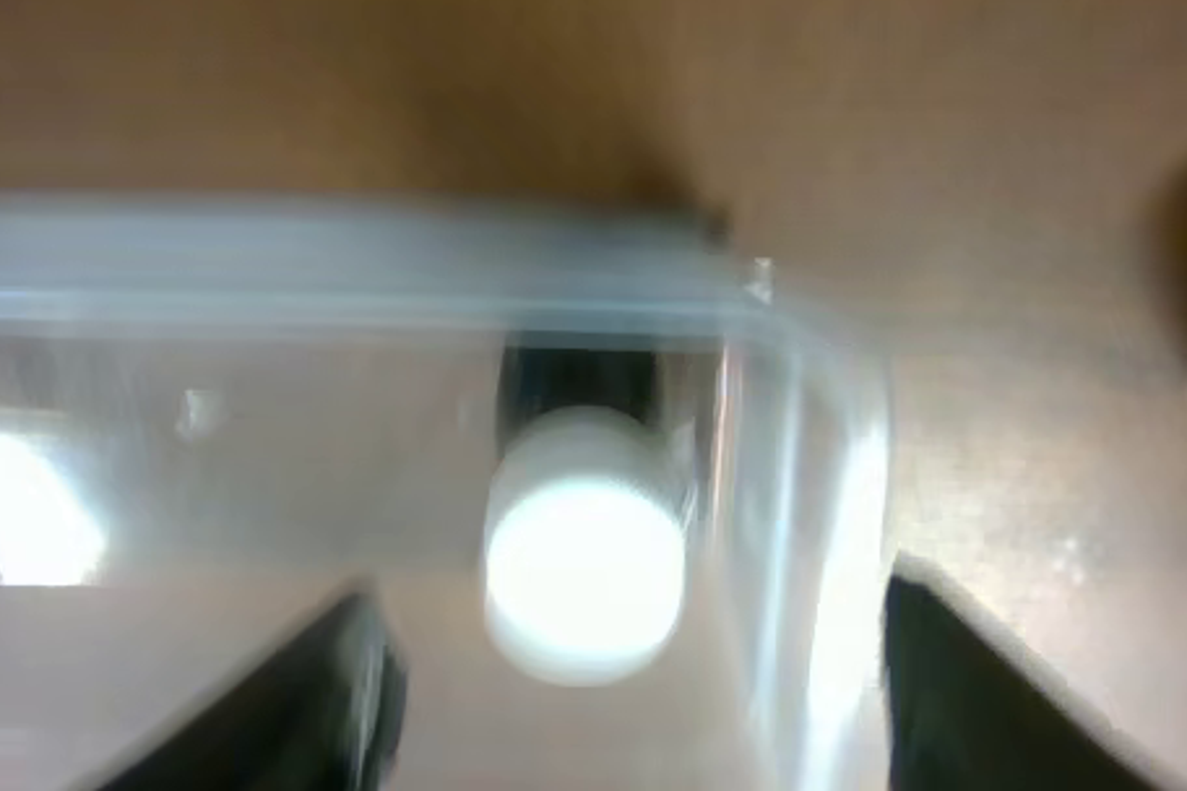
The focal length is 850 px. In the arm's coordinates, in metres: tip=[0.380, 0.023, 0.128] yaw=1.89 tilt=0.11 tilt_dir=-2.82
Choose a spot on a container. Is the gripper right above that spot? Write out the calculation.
Container: at (144, 415)
Spot straight below the gripper: (601, 501)
Gap right in the picture ≈ -0.135 m
Gap up in the picture ≈ -0.041 m (as if seen from straight overhead; perspective puts the point's pixel above the landing spot)
Picture right, in the arm's axes = (cos(yaw), sin(yaw)) = (cos(1.89), sin(1.89)) = (-0.314, 0.949)
Picture up, in the arm's axes = (-sin(yaw), cos(yaw)) = (-0.949, -0.314)
Move = gap right · picture right + gap up · picture up = -0.135 · (-0.314, 0.949) + (-0.041) · (-0.949, -0.314) = (0.081, -0.115) m
Target = tip + move = (0.380, 0.023) + (0.081, -0.115) = (0.461, -0.092) m
Distance to move = √(0.081² + (-0.115)²) = 0.141 m
Lined up (within 0.02 m)? 0.141 ≥ 0.02, so no
